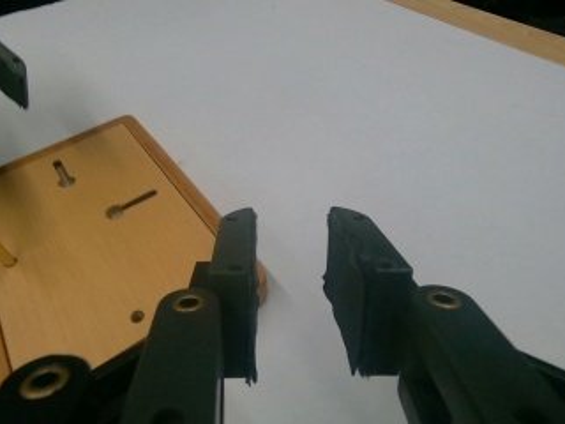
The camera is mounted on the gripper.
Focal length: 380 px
Q: depth from camera for the point at (239, 20)
Options: 1.70 m | 0.82 m | 0.39 m | 3.54 m
A: 0.39 m
Q: Estimate how far from the lens the point at (362, 234) is.
Options: 0.35 m | 0.04 m | 0.18 m | 0.09 m
A: 0.09 m
Q: Identify the one closer to the camera: the point at (101, 48) or the point at (309, 122).
Options: the point at (309, 122) | the point at (101, 48)
A: the point at (309, 122)
Q: From the point at (338, 394), how far is the point at (309, 122)?
Options: 0.19 m | 0.10 m | 0.35 m
A: 0.19 m
Q: Determine whether the point at (338, 394) or the point at (355, 80) is closer to the camera.
Options: the point at (338, 394) | the point at (355, 80)
A: the point at (338, 394)
Q: does the point at (308, 242) sit further than 0.1 m away from the lens
Options: Yes | No
A: Yes
Q: Measure the straight-line distance from the point at (362, 234) to the point at (308, 242).
Options: 0.12 m | 0.19 m
A: 0.12 m
